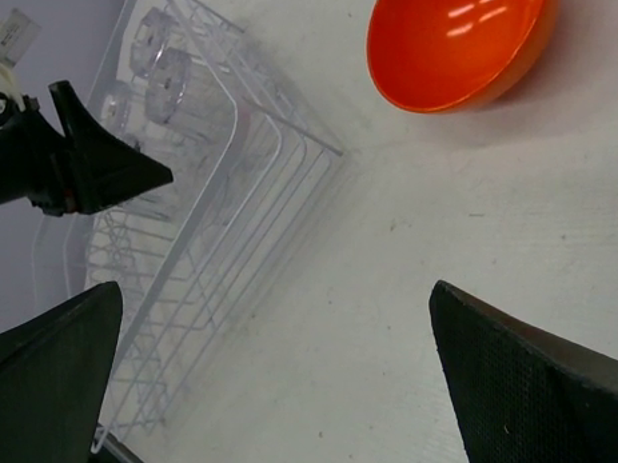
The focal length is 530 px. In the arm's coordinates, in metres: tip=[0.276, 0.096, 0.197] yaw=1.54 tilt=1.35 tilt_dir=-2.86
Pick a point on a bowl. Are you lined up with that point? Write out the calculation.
Bowl: at (463, 15)
Where the gripper would land if lowered straight down: (577, 312)
Gap right in the image ≈ -0.021 m
Gap up in the image ≈ 0.170 m
Image right, in the arm's axes = (cos(yaw), sin(yaw)) = (cos(1.54), sin(1.54)) = (0.031, 1.000)
Image up, in the arm's axes = (-sin(yaw), cos(yaw)) = (-1.000, 0.031)
Move = gap right * image right + gap up * image up = -0.021 * (0.031, 1.000) + 0.170 * (-1.000, 0.031) = (-0.171, -0.016) m
Goal = tip + move = (0.276, 0.096) + (-0.171, -0.016) = (0.105, 0.080) m
Distance to move = sqrt((-0.171)^2 + (-0.016)^2) = 0.172 m
Lined up (within 0.02 m)? 0.172 >= 0.02, so no
